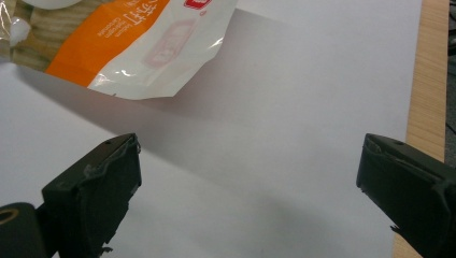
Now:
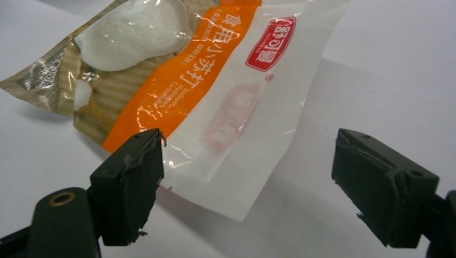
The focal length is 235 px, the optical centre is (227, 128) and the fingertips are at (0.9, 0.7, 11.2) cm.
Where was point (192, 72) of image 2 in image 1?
[135, 13]
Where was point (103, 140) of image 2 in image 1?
[46, 67]
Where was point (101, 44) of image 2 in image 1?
out of view
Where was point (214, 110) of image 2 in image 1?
[155, 40]
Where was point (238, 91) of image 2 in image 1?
[176, 25]
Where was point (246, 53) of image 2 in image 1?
out of view
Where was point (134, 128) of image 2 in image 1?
[79, 55]
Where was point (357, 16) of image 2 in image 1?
out of view
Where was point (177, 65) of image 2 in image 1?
[121, 6]
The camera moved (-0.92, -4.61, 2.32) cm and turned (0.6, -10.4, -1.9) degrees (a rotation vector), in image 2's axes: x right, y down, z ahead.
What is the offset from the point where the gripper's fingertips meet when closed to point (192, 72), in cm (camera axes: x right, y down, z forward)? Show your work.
In image 1: (135, 13)
Lens distortion: small
With the camera's turn undone = (135, 13) rotated by (-0.6, 10.4, 1.9) degrees = (185, 20)
Disparity in y = 20 - 72 = -52 px
Pixels from centre = 20 - 128 = -108 px
Depth = (focal length * move down - pixels from centre * move ahead) / disparity = (235 * (-4.61) - (-108) * 2.32) / (-52) = (-1083.35 - (-250.56)) / (-52) = -832.79 / (-52) = 16.0 cm
Right of the camera = (x - centre x) * depth / focal length = (192 - 227) * 16.0 / 235 = -2.4 cm
Down from the camera = (y - centre y) * depth / focal length = (72 - 128) * 16.0 / 235 = -3.8 cm
Offset = (right, down, depth) - fingertips = (-2.4, -3.8, 16.0) - (0.9, 0.7, 11.2) = (-3.3, -4.5, 4.8) cm
Would closing now pinch that exact spot? no
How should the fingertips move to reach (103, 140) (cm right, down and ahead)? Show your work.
In image 1: (46, 67)
Lens distortion: small
With the camera's turn undone = (46, 67) rotated by (-0.6, 10.4, 1.9) degrees = (108, 71)
Disparity in y = 71 - 140 = -69 px
Pixels from centre = 71 - 128 = -57 px
Depth = (focal length * move down - pixels from centre * move ahead) / disparity = (235 * (-4.61) - (-57) * 2.32) / (-69) = (-1083.35 - (-132.24)) / (-69) = -951.11 / (-69) = 13.8 cm
Right of the camera = (x - centre x) * depth / focal length = (103 - 227) * 13.8 / 235 = -7.3 cm
Down from the camera = (y - centre y) * depth / focal length = (140 - 128) * 13.8 / 235 = 0.7 cm
Offset = (right, down, depth) - fingertips = (-7.3, 0.7, 13.8) - (0.9, 0.7, 11.2) = (-8.2, 0.0, 2.6) cm
Would closing now pinch that exact spot? no
